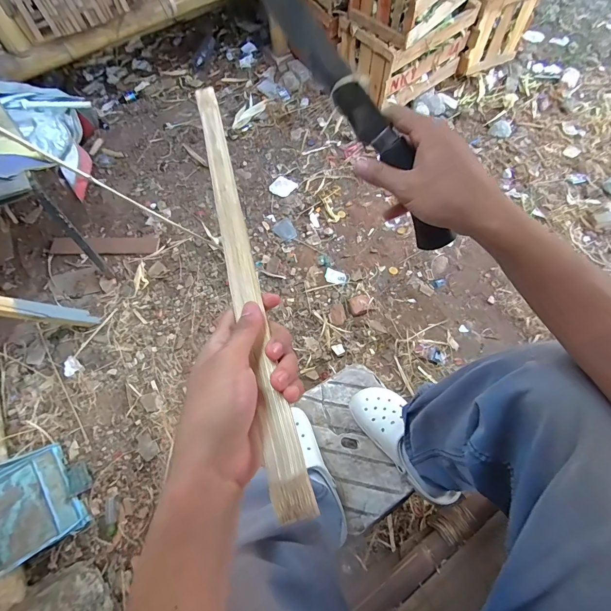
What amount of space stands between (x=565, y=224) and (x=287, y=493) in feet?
5.614

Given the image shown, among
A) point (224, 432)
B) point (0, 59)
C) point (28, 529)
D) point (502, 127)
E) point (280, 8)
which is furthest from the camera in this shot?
point (280, 8)

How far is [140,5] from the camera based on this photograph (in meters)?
1.487

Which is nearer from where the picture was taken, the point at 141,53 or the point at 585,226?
the point at 585,226

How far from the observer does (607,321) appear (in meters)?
0.244

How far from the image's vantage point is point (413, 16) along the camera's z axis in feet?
4.462

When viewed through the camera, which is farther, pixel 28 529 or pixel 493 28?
pixel 493 28

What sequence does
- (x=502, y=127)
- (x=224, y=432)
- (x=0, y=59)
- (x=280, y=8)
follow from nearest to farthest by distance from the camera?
1. (x=224, y=432)
2. (x=0, y=59)
3. (x=502, y=127)
4. (x=280, y=8)

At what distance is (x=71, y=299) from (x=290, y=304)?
898mm

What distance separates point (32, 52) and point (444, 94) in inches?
76.64

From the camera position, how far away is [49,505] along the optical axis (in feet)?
3.381

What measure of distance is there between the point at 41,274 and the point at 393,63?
5.878ft

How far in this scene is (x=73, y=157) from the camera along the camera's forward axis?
118.8 cm

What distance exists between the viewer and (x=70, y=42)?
1.475 m

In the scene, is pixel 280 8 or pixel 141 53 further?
pixel 141 53

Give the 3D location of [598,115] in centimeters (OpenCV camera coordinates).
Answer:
(144.8, -93.8, 167.4)

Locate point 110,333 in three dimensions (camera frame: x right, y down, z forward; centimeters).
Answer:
(-75.3, 10.8, 130.9)

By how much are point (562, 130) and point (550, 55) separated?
0.593 meters

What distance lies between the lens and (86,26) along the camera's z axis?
1410 millimetres

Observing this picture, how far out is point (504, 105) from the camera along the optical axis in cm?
173.9

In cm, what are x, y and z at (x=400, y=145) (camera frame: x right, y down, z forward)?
(8.4, -14.0, 29.6)

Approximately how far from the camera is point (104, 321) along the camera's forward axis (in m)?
1.342

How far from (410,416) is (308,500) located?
466 mm
